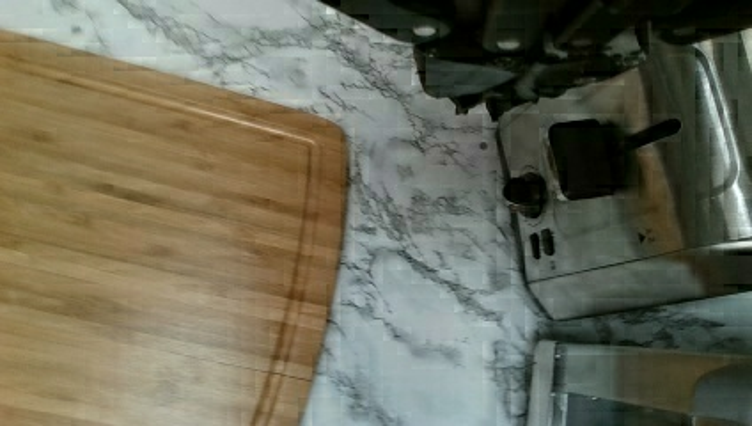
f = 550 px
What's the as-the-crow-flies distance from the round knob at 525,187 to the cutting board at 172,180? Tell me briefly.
About 0.220 meters apart.
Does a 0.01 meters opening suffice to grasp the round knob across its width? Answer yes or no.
no
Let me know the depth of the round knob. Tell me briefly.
Somewhere near 0.341 meters.
